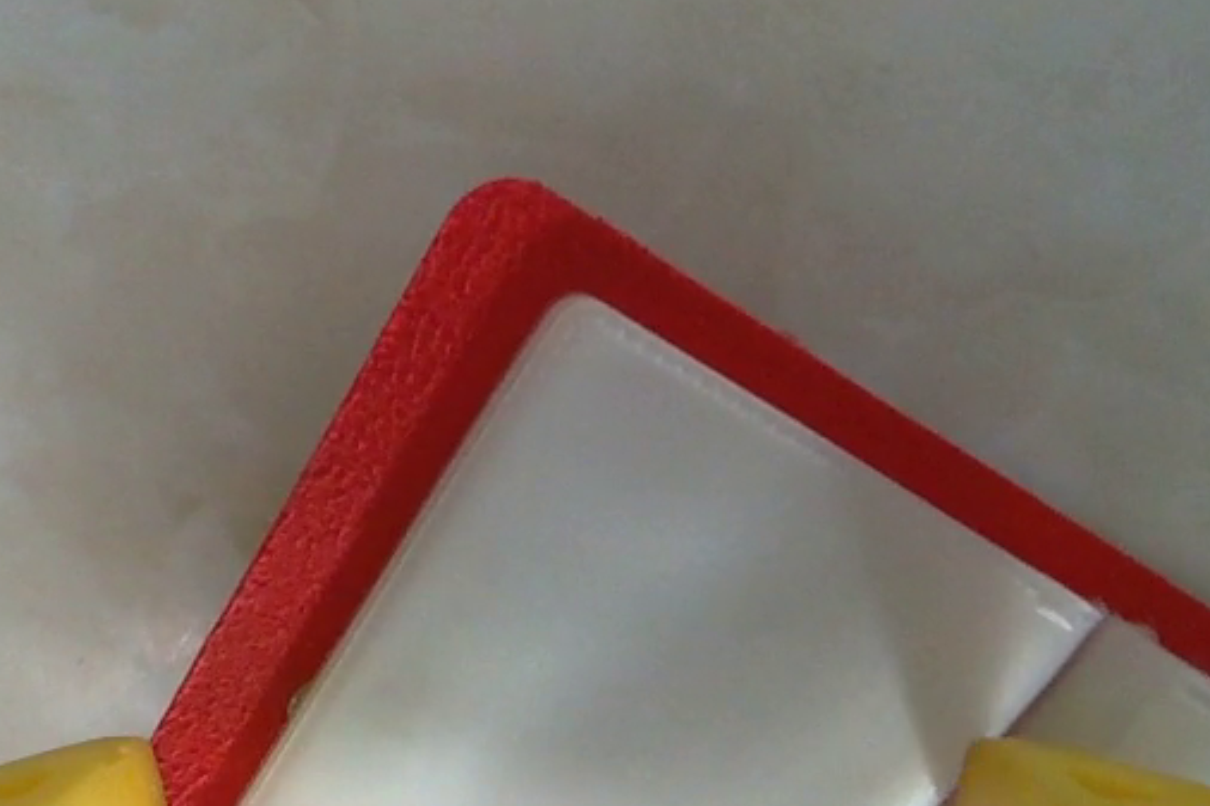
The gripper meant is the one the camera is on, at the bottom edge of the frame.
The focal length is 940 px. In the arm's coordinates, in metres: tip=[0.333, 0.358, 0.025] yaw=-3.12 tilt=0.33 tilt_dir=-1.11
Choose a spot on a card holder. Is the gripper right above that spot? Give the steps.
Card holder: at (352, 474)
Spot straight below the gripper: (561, 786)
Error right in the image ~ -0.019 m
Error up in the image ~ 0.031 m
Image right, in the arm's axes = (cos(yaw), sin(yaw)) = (cos(-3.12), sin(-3.12)) = (-1.000, -0.022)
Image up, in the arm's axes = (-sin(yaw), cos(yaw)) = (0.022, -1.000)
Move = error right * image right + error up * image up = -0.019 * (-1.000, -0.022) + 0.031 * (0.022, -1.000) = (0.020, -0.031) m
Goal = tip + move = (0.333, 0.358) + (0.020, -0.031) = (0.353, 0.327) m
Distance to move = sqrt(0.020**2 + (-0.031)**2) = 0.037 m
Lined up (within 0.02 m)? 0.037 >= 0.02, so no
